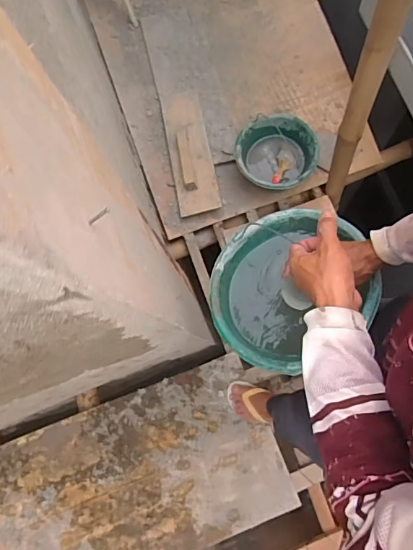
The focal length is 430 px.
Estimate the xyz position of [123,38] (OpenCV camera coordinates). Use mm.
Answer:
(-332, -948, 1742)

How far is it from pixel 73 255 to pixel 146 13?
6.046 feet

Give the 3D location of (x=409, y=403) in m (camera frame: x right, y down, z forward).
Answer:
(0.181, 0.115, 0.380)

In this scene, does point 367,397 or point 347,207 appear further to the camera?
point 347,207

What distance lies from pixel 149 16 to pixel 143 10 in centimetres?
7.0

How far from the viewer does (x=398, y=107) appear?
189.0 cm

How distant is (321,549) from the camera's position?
122.9 centimetres

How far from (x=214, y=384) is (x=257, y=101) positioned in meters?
1.04

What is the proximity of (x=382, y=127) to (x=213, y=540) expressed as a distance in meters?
1.82

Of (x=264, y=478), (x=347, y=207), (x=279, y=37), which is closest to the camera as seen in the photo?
(x=264, y=478)

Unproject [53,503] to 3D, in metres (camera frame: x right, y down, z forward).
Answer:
(-0.450, 0.672, 1.312)

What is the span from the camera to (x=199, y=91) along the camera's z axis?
5.304 feet

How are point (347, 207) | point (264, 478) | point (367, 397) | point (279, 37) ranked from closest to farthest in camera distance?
point (367, 397), point (264, 478), point (279, 37), point (347, 207)

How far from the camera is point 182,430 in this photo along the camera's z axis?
1345 mm

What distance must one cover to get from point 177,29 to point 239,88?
1.192 feet

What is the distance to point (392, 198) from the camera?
242.0 cm

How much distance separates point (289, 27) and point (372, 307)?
1.42 metres

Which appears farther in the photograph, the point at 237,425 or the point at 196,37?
the point at 196,37

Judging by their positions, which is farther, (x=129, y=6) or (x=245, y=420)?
(x=129, y=6)

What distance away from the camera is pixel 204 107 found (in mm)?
1592

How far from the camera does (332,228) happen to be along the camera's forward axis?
0.49m

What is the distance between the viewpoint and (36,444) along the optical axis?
53.49 inches

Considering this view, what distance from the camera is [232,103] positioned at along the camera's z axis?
161.4cm
